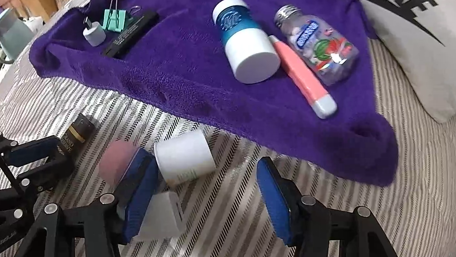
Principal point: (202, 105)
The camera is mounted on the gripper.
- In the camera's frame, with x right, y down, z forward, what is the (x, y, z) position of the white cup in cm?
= (-1.2, 2.7, 10.8)
